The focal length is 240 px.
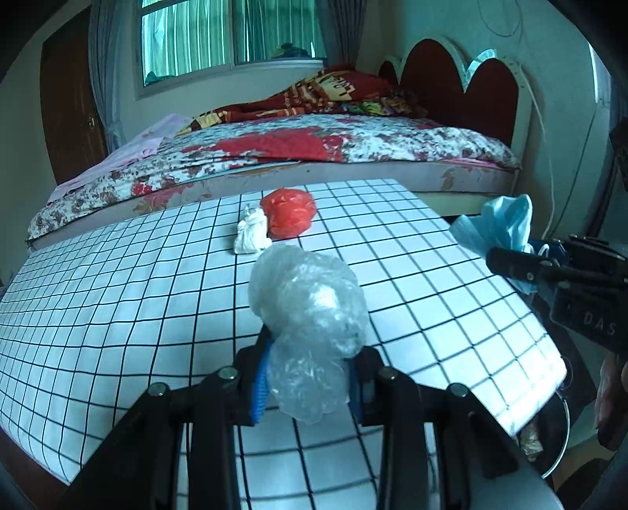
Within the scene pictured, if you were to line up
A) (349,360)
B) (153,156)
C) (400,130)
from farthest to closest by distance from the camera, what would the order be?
(400,130), (153,156), (349,360)

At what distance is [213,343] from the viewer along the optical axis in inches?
8.54

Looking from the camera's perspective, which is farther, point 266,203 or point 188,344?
point 266,203

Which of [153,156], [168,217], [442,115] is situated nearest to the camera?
[168,217]

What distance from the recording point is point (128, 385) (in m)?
0.169

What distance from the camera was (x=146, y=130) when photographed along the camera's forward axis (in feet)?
3.808

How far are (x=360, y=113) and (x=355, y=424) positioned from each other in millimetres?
1372

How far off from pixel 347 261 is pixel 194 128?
3.967 ft

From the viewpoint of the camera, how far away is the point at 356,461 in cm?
12.9

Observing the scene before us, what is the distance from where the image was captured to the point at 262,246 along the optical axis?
31.7cm

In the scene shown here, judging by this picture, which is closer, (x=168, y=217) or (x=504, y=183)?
(x=168, y=217)

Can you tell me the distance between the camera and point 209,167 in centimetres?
49.4

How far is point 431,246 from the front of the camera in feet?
1.024

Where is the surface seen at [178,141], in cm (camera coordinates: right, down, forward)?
(-54.4, -53.4, 80.8)

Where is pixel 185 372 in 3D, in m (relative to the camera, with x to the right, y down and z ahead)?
(-0.114, 0.099, 0.190)

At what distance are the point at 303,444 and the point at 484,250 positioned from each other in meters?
0.187

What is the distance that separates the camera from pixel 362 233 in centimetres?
34.3

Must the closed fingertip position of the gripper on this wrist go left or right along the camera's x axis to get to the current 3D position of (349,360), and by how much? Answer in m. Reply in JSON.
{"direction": "right", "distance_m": 0.018}

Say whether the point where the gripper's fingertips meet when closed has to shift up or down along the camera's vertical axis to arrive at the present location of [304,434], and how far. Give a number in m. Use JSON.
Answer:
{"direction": "down", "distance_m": 0.091}

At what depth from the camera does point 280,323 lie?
0.099m

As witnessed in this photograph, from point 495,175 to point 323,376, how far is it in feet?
3.180

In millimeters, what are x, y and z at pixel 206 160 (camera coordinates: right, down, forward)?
(-235, -250, 489)

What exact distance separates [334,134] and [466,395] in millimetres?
628

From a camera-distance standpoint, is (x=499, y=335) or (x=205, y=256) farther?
(x=205, y=256)

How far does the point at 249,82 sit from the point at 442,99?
1376 mm

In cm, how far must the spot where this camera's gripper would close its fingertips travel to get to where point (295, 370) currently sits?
4.4

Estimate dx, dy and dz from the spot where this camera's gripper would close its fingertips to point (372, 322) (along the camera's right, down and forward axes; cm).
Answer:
(6.5, 1.9, 9.6)
